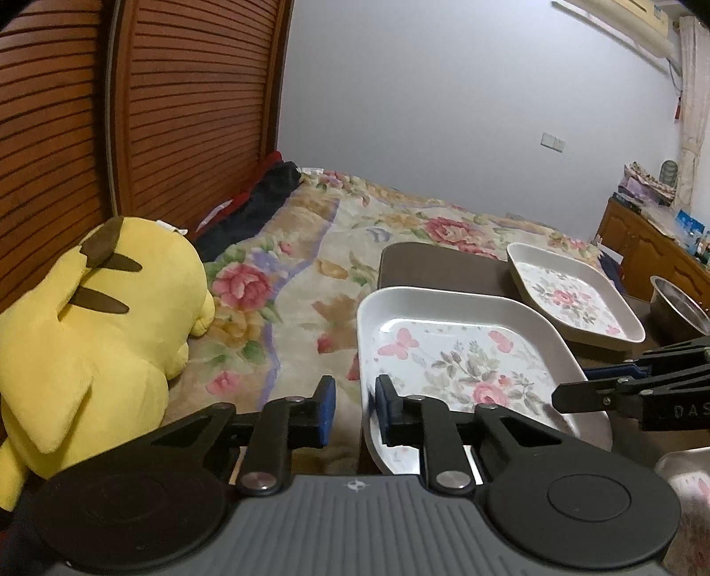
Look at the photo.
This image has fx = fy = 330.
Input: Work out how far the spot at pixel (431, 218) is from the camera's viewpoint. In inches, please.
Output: 44.8 in.
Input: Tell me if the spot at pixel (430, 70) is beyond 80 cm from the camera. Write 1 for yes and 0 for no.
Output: 1
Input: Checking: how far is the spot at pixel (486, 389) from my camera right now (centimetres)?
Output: 18.1 cm.
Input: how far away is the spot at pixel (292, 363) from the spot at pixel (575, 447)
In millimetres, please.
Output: 485 mm.
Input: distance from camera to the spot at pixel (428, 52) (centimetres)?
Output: 144.2 cm.
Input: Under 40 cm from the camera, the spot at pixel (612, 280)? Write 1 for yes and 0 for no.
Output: 0
